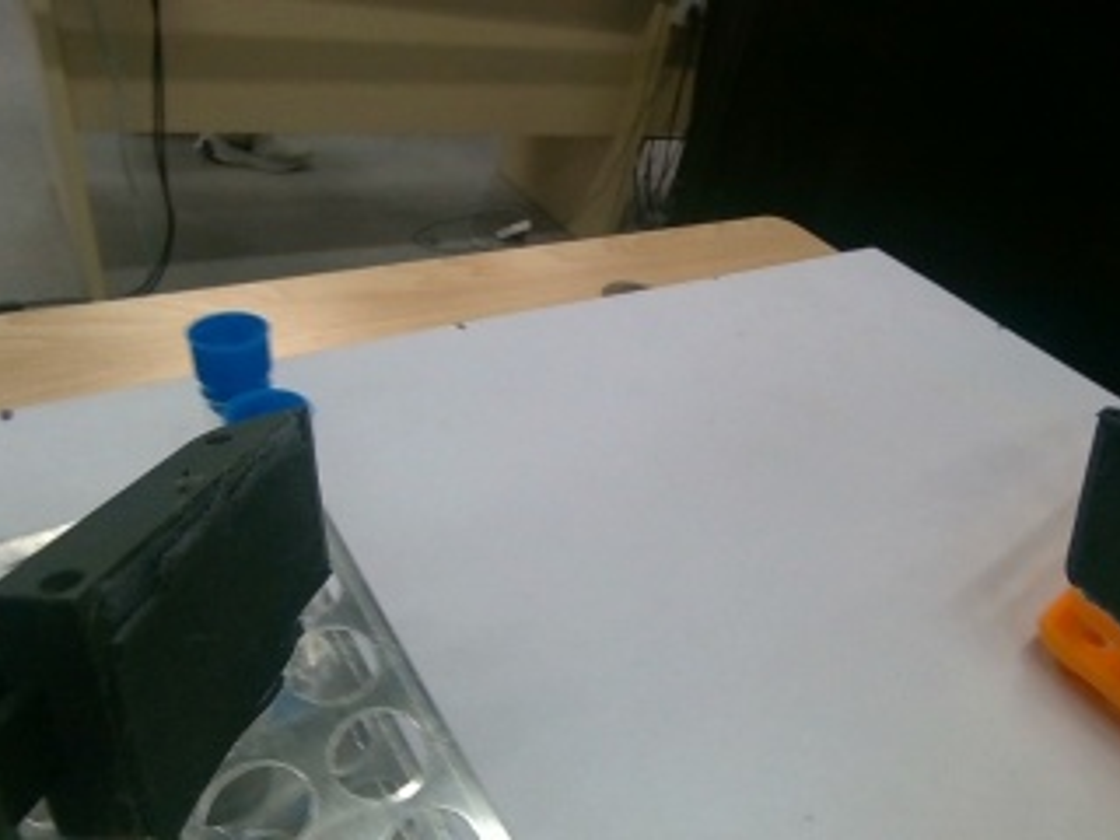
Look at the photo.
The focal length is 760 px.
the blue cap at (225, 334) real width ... 1.5 centimetres
